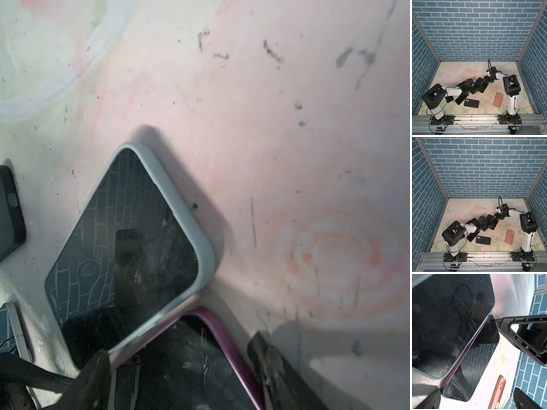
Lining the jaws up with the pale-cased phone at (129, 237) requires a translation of 2.4 cm left and 2.7 cm up.
